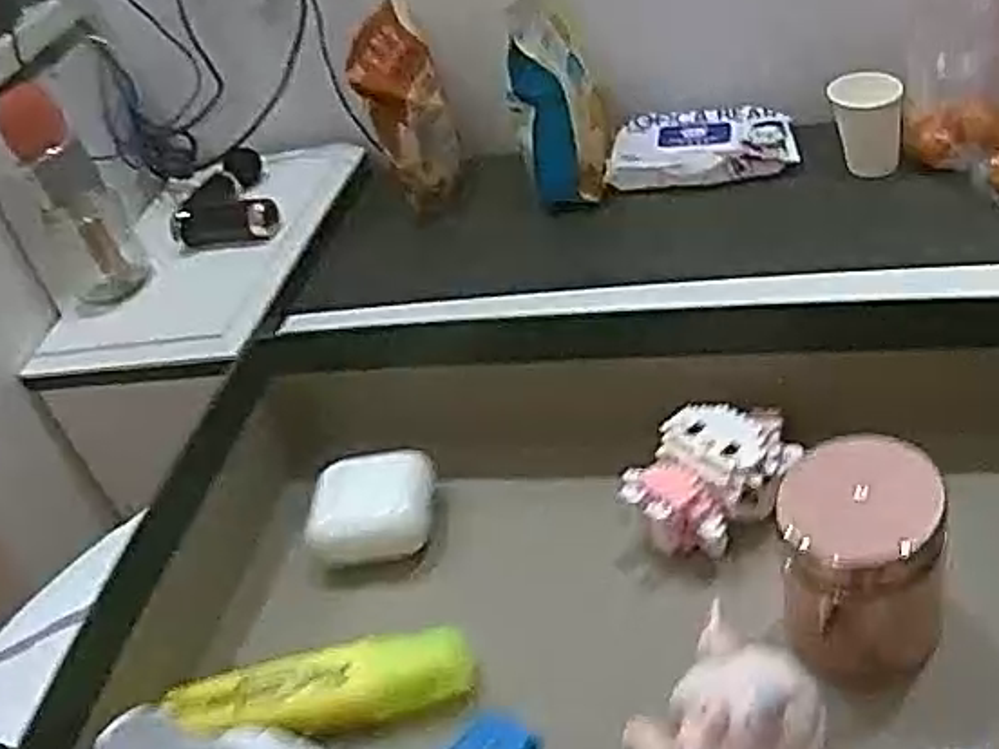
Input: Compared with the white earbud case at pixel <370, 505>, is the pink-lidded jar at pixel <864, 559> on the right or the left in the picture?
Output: Right
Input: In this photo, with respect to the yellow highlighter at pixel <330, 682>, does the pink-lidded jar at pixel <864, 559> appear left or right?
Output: Right
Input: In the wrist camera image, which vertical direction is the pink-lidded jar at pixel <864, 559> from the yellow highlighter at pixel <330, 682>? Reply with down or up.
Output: Up
